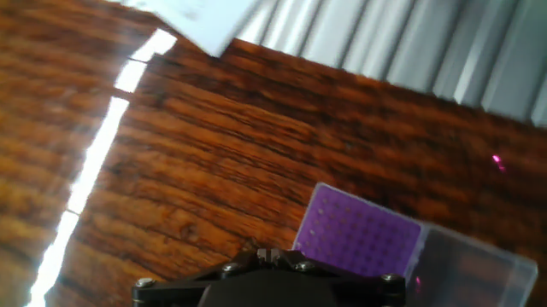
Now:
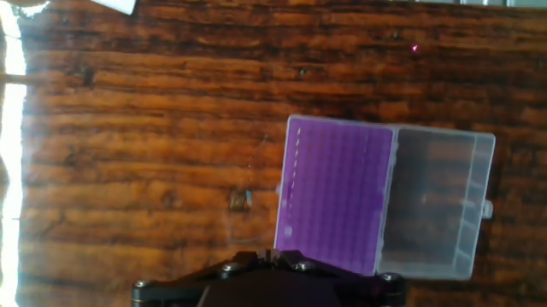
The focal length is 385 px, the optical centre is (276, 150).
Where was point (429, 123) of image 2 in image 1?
[469, 234]
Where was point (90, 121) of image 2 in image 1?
[146, 138]
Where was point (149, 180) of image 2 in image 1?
[177, 207]
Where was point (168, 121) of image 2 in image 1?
[212, 157]
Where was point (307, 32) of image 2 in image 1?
[363, 111]
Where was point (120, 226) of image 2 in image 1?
[136, 242]
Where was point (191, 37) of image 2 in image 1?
[257, 88]
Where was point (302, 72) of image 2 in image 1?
[348, 145]
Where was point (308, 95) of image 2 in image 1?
[349, 169]
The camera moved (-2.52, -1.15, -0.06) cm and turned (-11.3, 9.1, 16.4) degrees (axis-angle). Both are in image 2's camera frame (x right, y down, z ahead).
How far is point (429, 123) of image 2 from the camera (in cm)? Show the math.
Same point in image 1: (469, 234)
Lens distortion: small
With the camera's turn undone = (469, 234) rotated by (11.3, -9.1, -16.4) degrees = (401, 110)
Parallax in x = 401 − 429 = -28 px
Pixels from centre = 401 − 276 = 125 px
Depth = (focal length × move right − pixels from centre × move ahead) / parallax = (385 × (-2.52) − 125 × (-0.06)) / (-28) = (-970.2 − (-7.5)) / (-28) = -962.7 / (-28) = 34.4 cm
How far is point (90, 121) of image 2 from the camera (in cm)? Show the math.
Same point in image 1: (146, 138)
Lens distortion: small
With the camera's turn undone = (146, 138) rotated by (11.3, -9.1, -16.4) degrees = (62, 108)
Parallax in x = 62 − 90 = -28 px
Pixels from centre = 62 − 276 = -214 px
Depth = (focal length × move right − pixels from centre × move ahead) / parallax = (385 × (-2.52) − (-214) × (-0.06)) / (-28) = (-970.2 − 12.84) / (-28) = -983.04 / (-28) = 35.1 cm
